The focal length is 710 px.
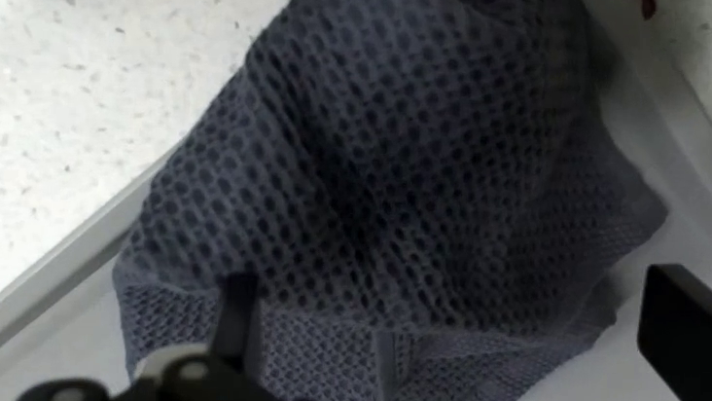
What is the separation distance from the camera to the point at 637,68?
0.729 feet

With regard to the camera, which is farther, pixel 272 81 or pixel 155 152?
pixel 155 152

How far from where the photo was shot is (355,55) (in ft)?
0.540

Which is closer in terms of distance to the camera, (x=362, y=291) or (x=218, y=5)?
(x=362, y=291)

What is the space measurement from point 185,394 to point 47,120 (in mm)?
165

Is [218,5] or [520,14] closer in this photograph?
[520,14]

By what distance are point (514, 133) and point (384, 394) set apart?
118mm

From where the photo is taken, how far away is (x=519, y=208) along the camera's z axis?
0.208m

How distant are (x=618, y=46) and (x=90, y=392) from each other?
18.0 centimetres

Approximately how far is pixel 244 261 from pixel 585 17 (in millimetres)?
120

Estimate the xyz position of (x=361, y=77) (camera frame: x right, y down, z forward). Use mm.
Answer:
(1, -29, 167)

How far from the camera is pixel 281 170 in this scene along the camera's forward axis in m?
0.168

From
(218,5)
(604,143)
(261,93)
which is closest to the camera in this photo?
(261,93)

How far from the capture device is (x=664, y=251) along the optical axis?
27.1 centimetres

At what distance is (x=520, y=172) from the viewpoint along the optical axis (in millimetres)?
196

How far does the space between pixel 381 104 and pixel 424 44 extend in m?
0.019

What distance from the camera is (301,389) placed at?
27.4 cm

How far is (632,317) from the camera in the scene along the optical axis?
0.286 metres

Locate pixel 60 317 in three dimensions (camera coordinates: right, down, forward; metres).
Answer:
(-0.116, 0.046, 0.272)

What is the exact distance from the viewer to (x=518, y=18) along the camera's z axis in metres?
0.167

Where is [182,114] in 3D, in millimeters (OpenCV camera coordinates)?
(-59, -29, 238)

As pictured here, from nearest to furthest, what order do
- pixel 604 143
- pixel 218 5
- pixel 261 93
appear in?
pixel 261 93 < pixel 218 5 < pixel 604 143

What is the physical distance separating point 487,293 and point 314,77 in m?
0.084
